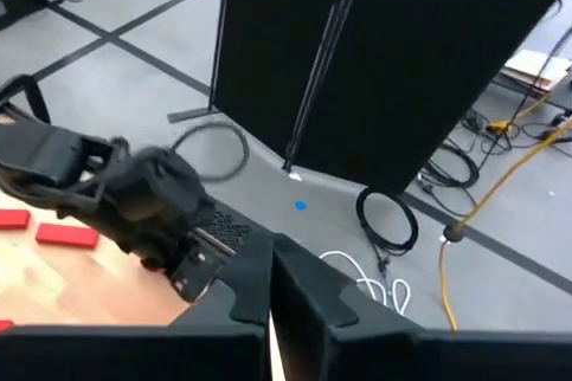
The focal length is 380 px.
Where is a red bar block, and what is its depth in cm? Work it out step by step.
Position in the image: (56, 234)
Edges: (37, 232), (97, 239)
Span in the image = √((97 − 37)² + (239 − 232)²) = 60 px
Real span ≈ 9.5 cm
Depth = focal length × real span / span in the image = 380 × 9.5 / 60 = 60.2 cm
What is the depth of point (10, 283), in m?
0.557
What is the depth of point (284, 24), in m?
1.404
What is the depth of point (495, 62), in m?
1.201
